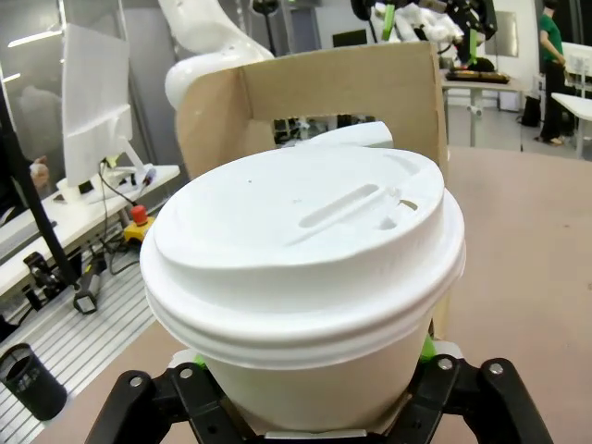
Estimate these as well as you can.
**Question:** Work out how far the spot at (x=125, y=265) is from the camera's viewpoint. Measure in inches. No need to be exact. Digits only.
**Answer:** 28

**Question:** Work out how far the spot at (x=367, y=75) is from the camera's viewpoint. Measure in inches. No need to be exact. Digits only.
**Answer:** 5

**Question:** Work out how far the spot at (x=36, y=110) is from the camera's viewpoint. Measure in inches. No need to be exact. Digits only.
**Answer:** 87

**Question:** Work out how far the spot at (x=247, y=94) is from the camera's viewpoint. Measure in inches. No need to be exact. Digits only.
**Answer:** 6

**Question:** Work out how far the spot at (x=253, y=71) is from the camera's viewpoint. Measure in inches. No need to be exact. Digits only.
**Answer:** 5

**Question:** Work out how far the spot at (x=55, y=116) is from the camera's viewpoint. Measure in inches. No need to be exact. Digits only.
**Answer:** 94

